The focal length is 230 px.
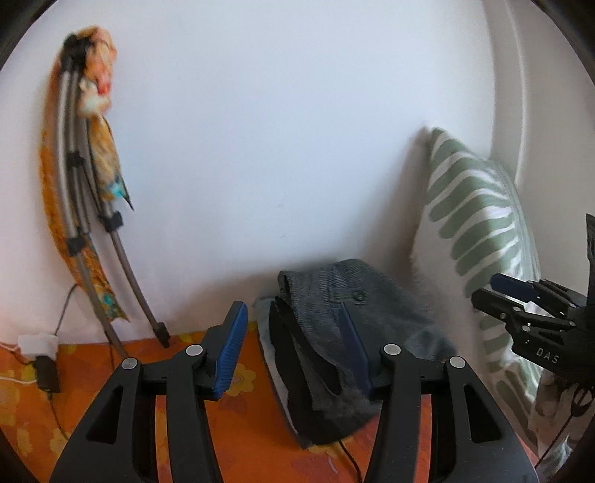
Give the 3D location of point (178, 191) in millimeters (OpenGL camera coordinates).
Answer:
(-147, 71, -263)

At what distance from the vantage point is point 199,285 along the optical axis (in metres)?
0.34

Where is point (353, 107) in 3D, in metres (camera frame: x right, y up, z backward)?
(0.096, 0.218, -0.299)

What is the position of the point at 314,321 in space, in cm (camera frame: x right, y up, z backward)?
(2.7, -9.1, -26.5)

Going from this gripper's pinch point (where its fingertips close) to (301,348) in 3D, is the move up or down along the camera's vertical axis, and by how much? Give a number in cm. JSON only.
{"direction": "down", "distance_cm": 8.0}

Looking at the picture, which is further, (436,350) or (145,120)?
(436,350)

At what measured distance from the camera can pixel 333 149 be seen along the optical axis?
0.32 meters

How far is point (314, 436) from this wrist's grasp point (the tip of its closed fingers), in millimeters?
187

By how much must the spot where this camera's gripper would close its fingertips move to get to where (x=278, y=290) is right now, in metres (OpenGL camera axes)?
(-0.025, -0.045, -0.280)

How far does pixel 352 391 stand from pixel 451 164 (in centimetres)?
41.7

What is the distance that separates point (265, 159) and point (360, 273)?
0.23 meters

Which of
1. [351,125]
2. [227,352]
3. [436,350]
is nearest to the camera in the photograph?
[227,352]

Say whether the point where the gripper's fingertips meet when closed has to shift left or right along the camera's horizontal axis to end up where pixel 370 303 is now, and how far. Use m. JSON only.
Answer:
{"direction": "right", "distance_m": 0.115}

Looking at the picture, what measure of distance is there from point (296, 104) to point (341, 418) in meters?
0.38

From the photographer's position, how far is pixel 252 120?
258 mm

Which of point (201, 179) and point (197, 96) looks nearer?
point (197, 96)

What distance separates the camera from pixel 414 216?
1.569ft

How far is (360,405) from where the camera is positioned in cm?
18.7

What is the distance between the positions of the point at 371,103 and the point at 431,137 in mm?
173

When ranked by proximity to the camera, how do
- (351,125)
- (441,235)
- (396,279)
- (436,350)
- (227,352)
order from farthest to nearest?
(396,279) > (441,235) > (351,125) > (436,350) > (227,352)

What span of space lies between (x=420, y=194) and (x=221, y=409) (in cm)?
56.6

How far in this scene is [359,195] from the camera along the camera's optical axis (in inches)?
15.17

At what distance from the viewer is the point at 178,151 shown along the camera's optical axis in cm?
23.9

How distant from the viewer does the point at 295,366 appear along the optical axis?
234mm

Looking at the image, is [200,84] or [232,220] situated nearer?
[200,84]

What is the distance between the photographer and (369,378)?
0.07m

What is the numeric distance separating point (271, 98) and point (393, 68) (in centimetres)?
24.1
